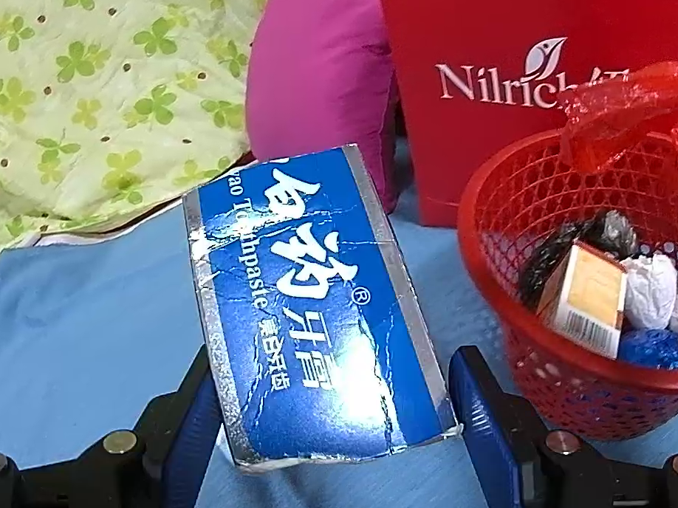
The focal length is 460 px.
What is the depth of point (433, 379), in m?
0.106
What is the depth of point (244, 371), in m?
0.103
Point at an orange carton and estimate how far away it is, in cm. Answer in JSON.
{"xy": [584, 297], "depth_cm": 24.8}
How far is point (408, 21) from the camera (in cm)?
36.0
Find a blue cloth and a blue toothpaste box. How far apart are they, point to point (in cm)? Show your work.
Blue cloth: pixel (56, 323), depth ≈ 58.2 cm
Blue toothpaste box: pixel (311, 315), depth ≈ 11.1 cm
Offset in the image plane ≈ 42.8 cm
Depth offset = 58.2 − 11.1 = 47.1 cm
Distance = √(offset in the image plane² + depth offset²) = √(42.8² + 47.1²) = 63.6 cm
